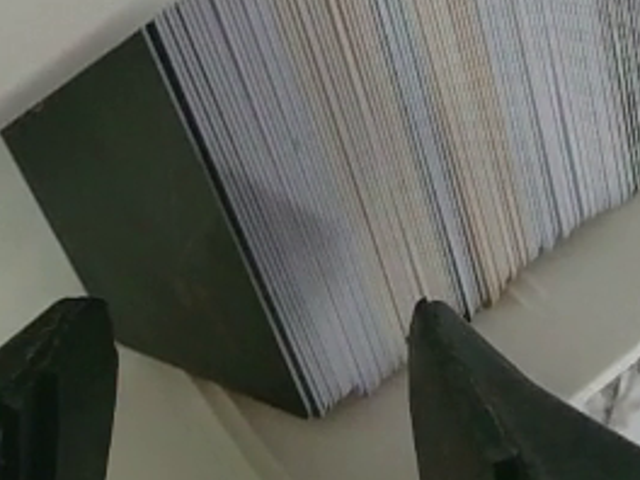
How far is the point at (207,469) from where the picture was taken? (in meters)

Approximately 0.186 meters.

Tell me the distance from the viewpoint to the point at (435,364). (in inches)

Approximately 4.8 inches.

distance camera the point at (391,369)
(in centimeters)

Approximately 18.4 centimeters.

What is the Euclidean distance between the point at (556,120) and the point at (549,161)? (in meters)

Approximately 0.007 meters.

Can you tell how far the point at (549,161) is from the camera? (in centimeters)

Approximately 18.0 centimeters.

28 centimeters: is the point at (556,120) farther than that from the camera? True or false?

False.

